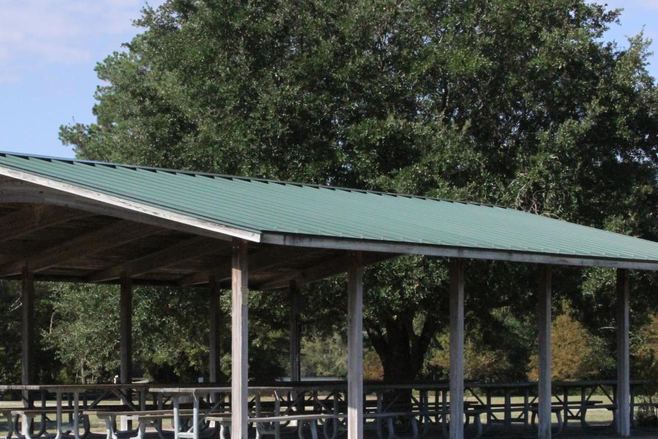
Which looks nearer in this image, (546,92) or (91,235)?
(91,235)

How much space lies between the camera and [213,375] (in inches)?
792

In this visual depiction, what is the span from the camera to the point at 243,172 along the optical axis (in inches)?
898

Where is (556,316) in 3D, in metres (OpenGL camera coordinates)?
(6.12, -2.62, -34.59)

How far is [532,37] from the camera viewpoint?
24215 mm

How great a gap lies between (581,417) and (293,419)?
677 centimetres

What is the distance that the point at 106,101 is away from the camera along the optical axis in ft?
121

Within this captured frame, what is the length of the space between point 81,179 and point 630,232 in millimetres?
12568

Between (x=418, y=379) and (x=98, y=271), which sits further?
(x=418, y=379)

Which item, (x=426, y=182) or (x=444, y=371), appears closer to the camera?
(x=426, y=182)

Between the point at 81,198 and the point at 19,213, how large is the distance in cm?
285

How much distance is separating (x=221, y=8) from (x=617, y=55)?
297 inches

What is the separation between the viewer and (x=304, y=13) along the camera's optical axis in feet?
80.0

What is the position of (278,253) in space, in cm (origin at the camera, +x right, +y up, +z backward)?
(-68, -45, -1718)

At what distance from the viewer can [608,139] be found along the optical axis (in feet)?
78.2

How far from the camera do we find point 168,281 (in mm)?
20993

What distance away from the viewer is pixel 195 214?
12.5m

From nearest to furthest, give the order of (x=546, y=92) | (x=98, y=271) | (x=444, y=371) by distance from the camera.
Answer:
(x=98, y=271)
(x=546, y=92)
(x=444, y=371)

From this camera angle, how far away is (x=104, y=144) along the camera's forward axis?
29.3 meters

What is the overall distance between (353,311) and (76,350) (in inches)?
717

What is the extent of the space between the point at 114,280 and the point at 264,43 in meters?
6.17

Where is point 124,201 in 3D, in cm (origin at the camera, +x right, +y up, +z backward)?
(-203, 17, -1261)

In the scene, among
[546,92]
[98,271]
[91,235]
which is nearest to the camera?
[91,235]
